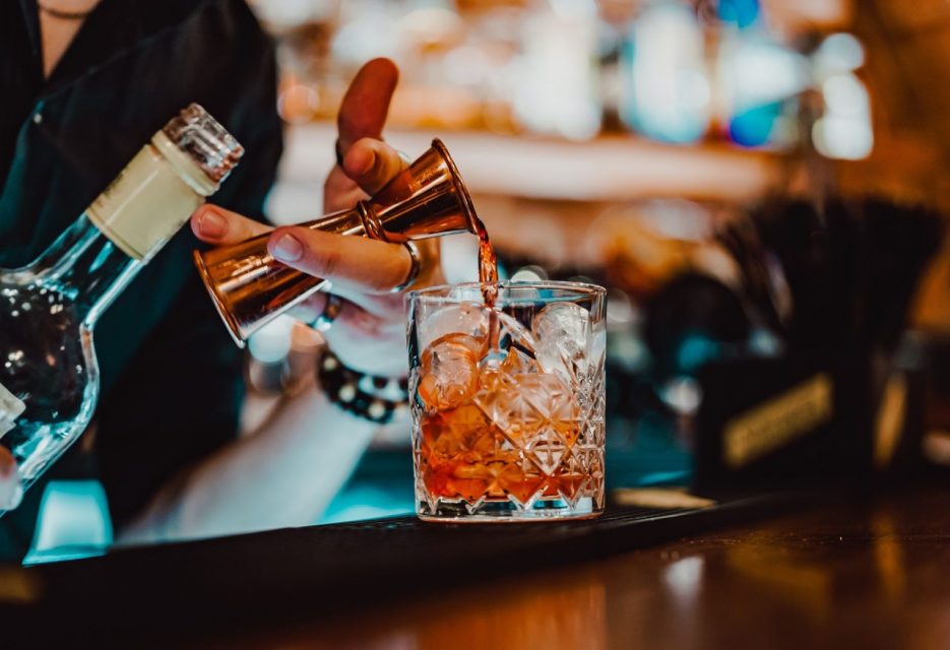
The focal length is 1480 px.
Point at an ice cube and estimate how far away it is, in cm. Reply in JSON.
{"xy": [562, 340], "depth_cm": 56.9}
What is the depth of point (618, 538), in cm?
53.0
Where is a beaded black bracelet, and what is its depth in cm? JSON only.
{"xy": [361, 390], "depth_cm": 78.3}
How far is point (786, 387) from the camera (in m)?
0.89
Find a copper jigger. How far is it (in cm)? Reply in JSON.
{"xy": [375, 218], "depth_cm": 60.0}
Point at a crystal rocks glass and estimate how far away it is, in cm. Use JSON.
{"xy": [507, 402], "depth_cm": 55.8}
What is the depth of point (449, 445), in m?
0.56
